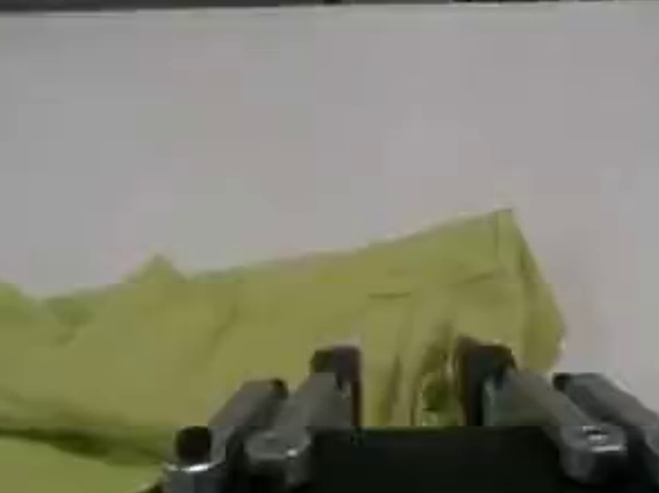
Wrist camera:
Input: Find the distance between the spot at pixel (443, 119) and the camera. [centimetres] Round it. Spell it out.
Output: forty-three centimetres
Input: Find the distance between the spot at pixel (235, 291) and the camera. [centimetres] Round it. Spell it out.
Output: thirty centimetres
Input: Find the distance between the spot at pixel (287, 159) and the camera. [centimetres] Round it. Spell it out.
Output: forty centimetres
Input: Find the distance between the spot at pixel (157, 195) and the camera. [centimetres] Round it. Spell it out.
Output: thirty-eight centimetres
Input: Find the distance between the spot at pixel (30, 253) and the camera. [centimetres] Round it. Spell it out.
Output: thirty-five centimetres
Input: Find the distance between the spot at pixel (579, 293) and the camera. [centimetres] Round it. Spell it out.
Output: twenty-nine centimetres
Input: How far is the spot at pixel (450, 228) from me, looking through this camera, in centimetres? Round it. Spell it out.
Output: thirty-one centimetres
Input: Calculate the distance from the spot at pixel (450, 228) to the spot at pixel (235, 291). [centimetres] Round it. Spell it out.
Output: nine centimetres
